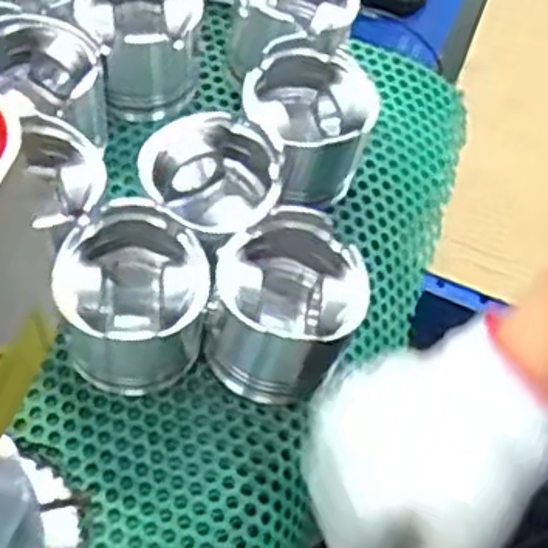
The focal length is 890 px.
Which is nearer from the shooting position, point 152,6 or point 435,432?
point 435,432

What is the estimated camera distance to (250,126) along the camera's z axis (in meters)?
0.593

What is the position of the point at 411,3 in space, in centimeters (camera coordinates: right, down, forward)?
(12.2, -24.2, 79.9)

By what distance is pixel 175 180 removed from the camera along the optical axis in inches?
24.04

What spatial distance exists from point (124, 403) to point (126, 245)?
0.337ft

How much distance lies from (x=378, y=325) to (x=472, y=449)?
262 mm

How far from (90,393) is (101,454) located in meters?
0.040

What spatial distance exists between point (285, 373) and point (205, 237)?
99 mm

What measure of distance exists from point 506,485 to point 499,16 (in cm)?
142.3

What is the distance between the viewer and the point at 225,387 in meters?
0.588

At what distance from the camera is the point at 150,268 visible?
582mm

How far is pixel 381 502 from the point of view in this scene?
1.326 feet

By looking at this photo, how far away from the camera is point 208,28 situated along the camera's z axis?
0.753 meters

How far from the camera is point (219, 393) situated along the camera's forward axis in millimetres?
587

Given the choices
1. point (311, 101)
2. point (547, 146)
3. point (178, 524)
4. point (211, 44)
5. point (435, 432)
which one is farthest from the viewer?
point (547, 146)

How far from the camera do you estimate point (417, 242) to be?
711 mm

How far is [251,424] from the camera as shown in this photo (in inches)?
22.86

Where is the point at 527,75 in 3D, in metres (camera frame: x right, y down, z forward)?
(0.467, -0.370, 1.682)

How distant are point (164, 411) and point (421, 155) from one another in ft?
1.017

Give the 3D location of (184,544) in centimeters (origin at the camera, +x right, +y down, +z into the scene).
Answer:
(-5.4, 16.2, 53.9)

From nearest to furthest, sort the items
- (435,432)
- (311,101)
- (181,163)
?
1. (435,432)
2. (181,163)
3. (311,101)

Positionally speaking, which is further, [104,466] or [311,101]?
[311,101]
